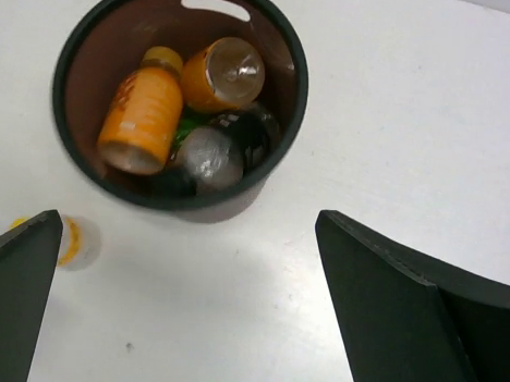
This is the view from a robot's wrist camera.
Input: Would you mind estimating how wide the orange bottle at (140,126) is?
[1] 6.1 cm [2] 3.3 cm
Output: 1
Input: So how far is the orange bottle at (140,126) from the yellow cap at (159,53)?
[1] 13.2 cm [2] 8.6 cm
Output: 2
